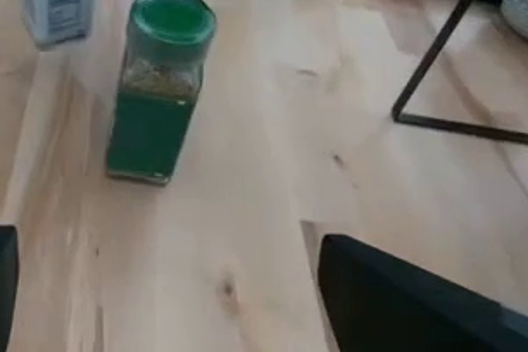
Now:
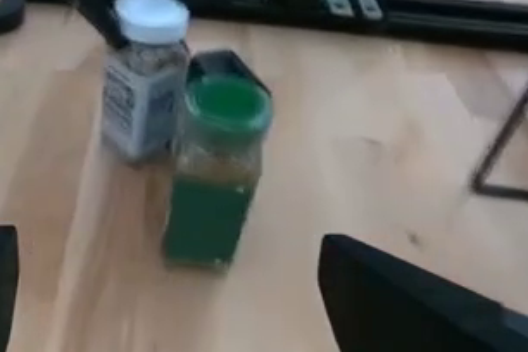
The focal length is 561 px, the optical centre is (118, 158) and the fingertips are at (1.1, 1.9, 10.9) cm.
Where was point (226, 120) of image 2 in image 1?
[169, 34]
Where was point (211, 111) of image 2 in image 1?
[156, 25]
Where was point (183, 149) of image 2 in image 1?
[129, 62]
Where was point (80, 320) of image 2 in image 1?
[27, 225]
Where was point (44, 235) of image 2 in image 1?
out of view
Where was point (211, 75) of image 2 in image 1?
out of view
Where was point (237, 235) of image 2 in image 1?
[178, 149]
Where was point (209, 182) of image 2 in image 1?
[152, 94]
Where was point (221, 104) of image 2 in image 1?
[165, 19]
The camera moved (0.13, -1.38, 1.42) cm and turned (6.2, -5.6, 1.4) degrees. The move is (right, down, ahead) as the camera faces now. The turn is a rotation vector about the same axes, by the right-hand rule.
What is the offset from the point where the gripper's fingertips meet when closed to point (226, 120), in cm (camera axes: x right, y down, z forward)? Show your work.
Same point in image 1: (169, 34)
Lens distortion: small
Without the rotation = (169, 34) rotated by (-6.2, 5.6, -1.4) degrees = (221, 93)
Parallax in y = 93 - 120 = -27 px
Pixels from centre = 93 - 158 = -65 px
Depth = (focal length · move down - pixels from centre · move ahead) / parallax = (561 · (-1.38) - (-65) · 1.42) / (-27) = (-774.18 - (-92.3)) / (-27) = -681.88 / (-27) = 25.3 cm
Right of the camera = (x - centre x) · depth / focal length = (226 - 118) · 25.3 / 561 = 4.9 cm
Down from the camera = (y - centre y) · depth / focal length = (120 - 158) · 25.3 / 561 = -1.7 cm
Offset = (right, down, depth) - fingertips = (4.9, -1.7, 25.3) - (1.1, 1.9, 10.9) = (3.8, -3.6, 14.4) cm
Would closing now pinch that exact spot? no
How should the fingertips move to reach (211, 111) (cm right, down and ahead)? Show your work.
Same point in image 1: (156, 25)
Lens distortion: small
Without the rotation = (156, 25) rotated by (-6.2, 5.6, -1.4) degrees = (208, 85)
Parallax in y = 85 - 111 = -26 px
Pixels from centre = 85 - 158 = -73 px
Depth = (focal length · move down - pixels from centre · move ahead) / parallax = (561 · (-1.38) - (-73) · 1.42) / (-26) = (-774.18 - (-103.66)) / (-26) = -670.52 / (-26) = 25.8 cm
Right of the camera = (x - centre x) · depth / focal length = (211 - 118) · 25.8 / 561 = 4.3 cm
Down from the camera = (y - centre y) · depth / focal length = (111 - 158) · 25.8 / 561 = -2.2 cm
Offset = (right, down, depth) - fingertips = (4.3, -2.2, 25.8) - (1.1, 1.9, 10.9) = (3.2, -4.1, 14.9) cm
Would closing now pinch that exact spot? no
